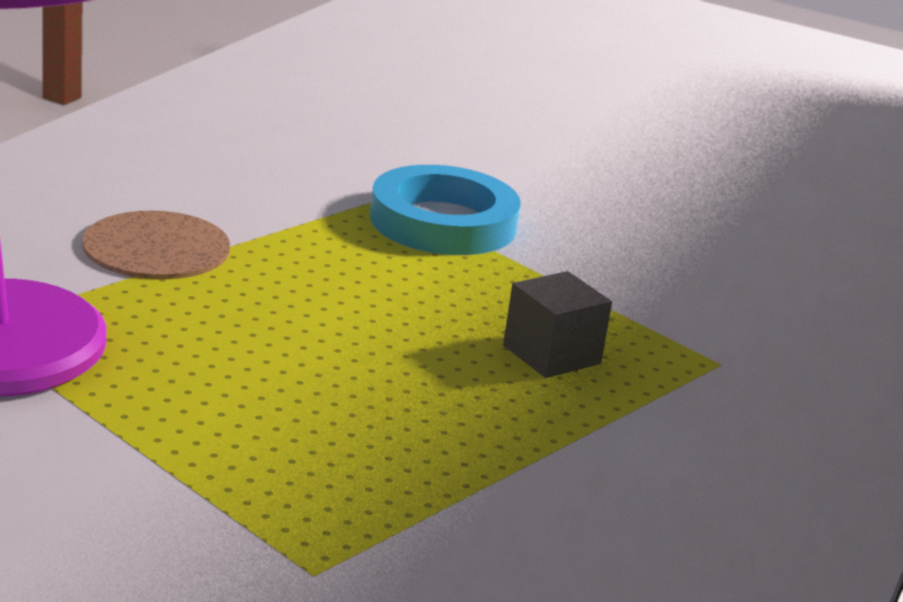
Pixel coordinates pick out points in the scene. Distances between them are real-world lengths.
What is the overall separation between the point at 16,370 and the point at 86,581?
0.185m

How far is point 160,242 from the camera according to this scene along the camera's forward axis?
1.157 m

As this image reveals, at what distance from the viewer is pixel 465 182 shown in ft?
4.186

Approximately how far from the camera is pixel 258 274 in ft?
3.738

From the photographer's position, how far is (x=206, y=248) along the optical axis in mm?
1156

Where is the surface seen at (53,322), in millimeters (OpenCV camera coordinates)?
(-249, 13, 1010)

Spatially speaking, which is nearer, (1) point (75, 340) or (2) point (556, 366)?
(1) point (75, 340)

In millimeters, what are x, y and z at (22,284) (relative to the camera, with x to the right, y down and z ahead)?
(-278, -11, 1048)

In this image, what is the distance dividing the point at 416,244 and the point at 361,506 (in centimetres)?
34.0

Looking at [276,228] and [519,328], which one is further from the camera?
[276,228]

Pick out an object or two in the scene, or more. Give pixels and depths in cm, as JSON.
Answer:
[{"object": "coaster", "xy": [156, 245], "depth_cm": 115.2}]

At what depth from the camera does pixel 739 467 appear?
3.234 feet

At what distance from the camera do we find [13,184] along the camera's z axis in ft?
4.018

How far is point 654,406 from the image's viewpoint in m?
1.040

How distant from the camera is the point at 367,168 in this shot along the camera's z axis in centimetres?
133.1

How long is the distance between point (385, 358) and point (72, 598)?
0.309 m

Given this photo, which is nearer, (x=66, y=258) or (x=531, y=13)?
(x=66, y=258)

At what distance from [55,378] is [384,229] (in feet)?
1.075
